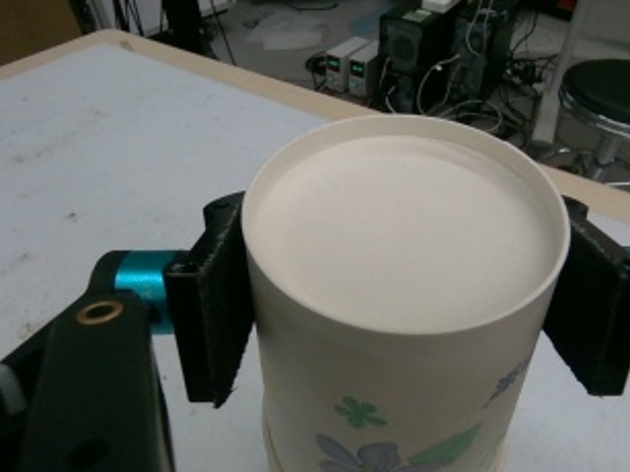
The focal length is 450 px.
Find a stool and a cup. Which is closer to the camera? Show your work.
Stool: pixel (624, 97), depth ≈ 95.1 cm
Cup: pixel (407, 224), depth ≈ 8.9 cm
Depths: 8.9 < 95.1
Closer: cup
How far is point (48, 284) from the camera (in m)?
0.328
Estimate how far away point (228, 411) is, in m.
0.262
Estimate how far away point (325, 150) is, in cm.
10.6
